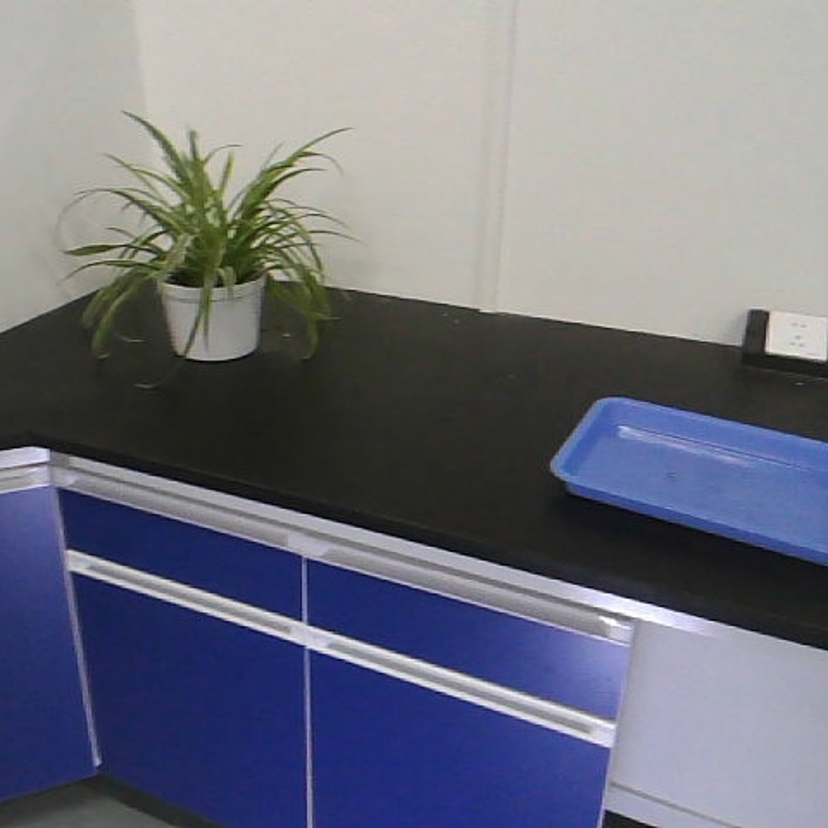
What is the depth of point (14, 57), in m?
1.463
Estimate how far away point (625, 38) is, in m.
1.310
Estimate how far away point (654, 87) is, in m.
1.313
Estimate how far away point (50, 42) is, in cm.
154.3
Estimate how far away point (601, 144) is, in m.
1.382
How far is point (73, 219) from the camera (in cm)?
165.5
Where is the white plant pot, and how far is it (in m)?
(226, 316), 1.495 m
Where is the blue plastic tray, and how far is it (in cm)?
(813, 501), 95.0 cm
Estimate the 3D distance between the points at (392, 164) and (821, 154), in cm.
67.3
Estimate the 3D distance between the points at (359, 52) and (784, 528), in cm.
102.0
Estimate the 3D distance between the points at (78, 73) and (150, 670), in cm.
112.5
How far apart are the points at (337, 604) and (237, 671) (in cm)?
21.7
